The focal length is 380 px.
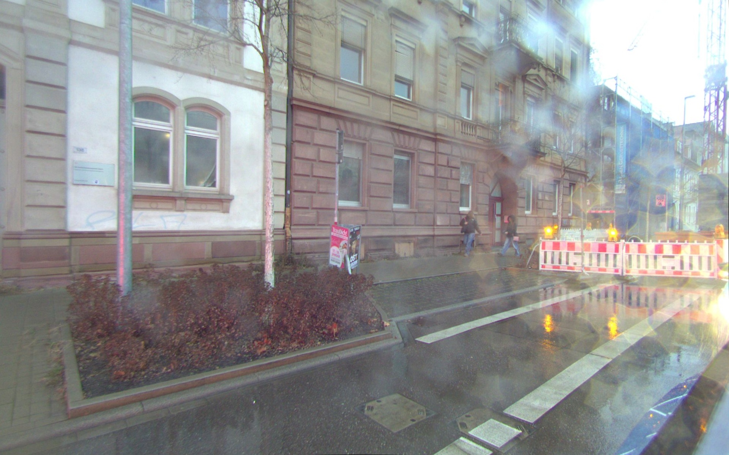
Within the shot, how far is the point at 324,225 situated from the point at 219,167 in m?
3.17

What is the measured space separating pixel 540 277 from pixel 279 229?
7170 mm

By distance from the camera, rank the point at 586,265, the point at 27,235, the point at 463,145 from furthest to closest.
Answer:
the point at 463,145 > the point at 586,265 > the point at 27,235

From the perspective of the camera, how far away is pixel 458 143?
14609mm

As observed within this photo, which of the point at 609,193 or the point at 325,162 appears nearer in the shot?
the point at 325,162

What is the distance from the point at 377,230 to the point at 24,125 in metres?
8.63

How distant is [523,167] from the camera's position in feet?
58.8

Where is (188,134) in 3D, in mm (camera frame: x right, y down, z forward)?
(-3954, -1979, 8689)

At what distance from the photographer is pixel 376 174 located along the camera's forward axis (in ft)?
39.1

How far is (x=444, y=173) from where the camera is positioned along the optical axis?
46.1ft

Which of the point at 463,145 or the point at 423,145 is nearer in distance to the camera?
the point at 423,145

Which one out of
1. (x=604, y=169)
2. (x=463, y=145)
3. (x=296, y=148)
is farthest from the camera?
(x=604, y=169)

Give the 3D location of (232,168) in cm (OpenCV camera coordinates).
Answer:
(-309, -128, 918)

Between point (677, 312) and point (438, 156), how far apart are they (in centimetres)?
828

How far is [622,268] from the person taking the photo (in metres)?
10.8

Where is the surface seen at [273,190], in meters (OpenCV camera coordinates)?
(-2.23, -0.82, 9.73)

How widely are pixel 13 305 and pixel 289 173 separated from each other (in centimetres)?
596

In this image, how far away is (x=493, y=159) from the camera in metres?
15.9

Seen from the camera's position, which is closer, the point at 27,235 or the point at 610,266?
the point at 27,235

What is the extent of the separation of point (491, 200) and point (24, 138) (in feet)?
53.5

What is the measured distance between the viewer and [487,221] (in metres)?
16.0

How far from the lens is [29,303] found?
568 cm

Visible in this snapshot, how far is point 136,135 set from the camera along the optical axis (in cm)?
798
